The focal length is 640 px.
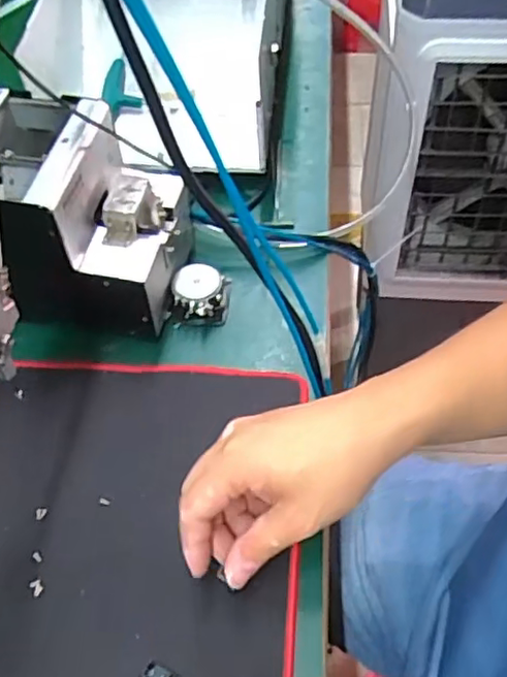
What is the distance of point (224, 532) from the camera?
1.359 feet

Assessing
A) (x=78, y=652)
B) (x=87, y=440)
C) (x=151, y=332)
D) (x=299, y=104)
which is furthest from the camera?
(x=299, y=104)

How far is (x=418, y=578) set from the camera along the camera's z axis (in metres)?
0.549

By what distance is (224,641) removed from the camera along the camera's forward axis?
39.6 centimetres

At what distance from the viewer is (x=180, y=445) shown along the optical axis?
48.9cm

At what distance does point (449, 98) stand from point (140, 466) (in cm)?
57.3

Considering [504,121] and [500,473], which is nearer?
[500,473]

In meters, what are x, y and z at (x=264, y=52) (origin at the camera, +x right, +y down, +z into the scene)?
(0.011, -0.276, 0.636)

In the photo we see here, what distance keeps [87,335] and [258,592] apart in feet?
0.859

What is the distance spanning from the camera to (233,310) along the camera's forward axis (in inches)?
22.24

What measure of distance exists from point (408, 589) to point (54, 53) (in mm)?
626

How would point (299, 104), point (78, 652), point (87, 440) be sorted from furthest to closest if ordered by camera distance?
point (299, 104), point (87, 440), point (78, 652)

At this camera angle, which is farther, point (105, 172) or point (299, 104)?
point (299, 104)

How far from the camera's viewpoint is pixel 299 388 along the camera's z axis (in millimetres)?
508

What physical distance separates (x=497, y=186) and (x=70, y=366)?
639 millimetres

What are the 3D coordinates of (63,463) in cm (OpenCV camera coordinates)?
(-14.5, 9.6, 48.7)

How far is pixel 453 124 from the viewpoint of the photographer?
80.4 cm

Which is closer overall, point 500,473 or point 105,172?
point 105,172

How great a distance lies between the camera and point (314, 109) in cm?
73.8

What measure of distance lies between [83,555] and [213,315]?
229mm

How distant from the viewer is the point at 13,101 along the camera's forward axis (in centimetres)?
51.8

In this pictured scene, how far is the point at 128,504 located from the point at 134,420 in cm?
7.0

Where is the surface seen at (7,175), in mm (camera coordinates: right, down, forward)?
(-188, -124, 500)
